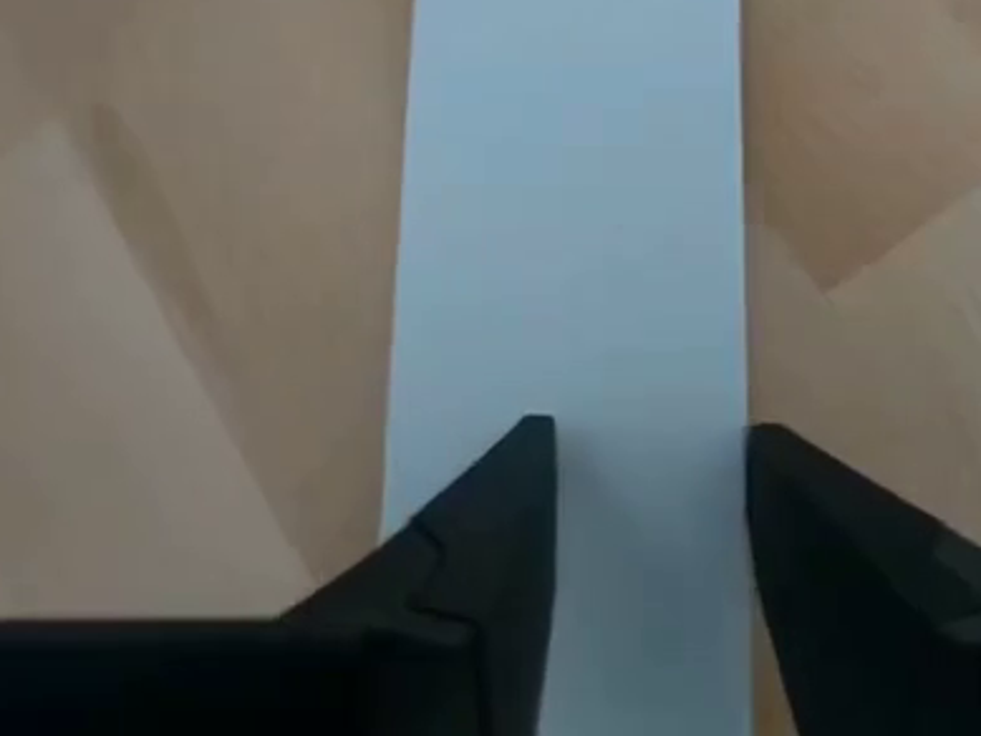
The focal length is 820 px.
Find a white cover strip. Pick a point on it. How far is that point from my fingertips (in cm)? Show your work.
Where the fingertips would meet: pixel (645, 458), depth ≈ 10.9 cm
White cover strip: pixel (571, 316), depth ≈ 11.4 cm
Forward = object depth − fingertip depth = 11.4 − 10.9 = 0.5 cm
Right of the fingertips ≈ -1.0 cm
Down from the fingertips ≈ -1.9 cm
Straight-line distance = √(forward² + right² + down²) = √(0.5² + (-1.0)² + (-1.9)²) = 2.2 cm
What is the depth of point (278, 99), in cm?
13.8
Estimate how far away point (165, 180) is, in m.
0.138
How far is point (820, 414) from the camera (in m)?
0.117
